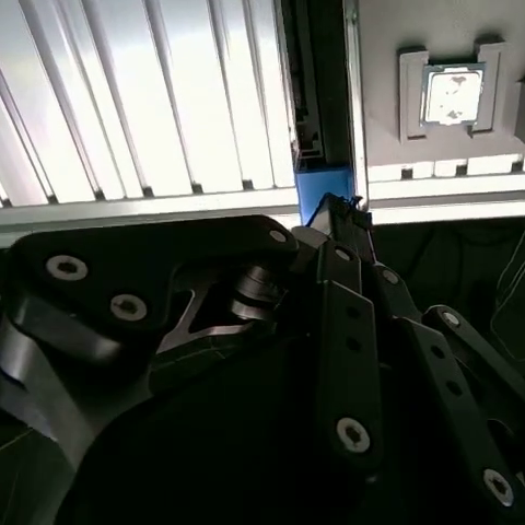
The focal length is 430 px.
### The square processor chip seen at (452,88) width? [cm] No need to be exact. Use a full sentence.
The real-world width of the square processor chip seen at (452,88) is close to 4 cm.

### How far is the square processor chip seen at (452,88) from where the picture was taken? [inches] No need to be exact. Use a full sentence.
The estimated depth of the square processor chip seen at (452,88) from the camera is 10 in.

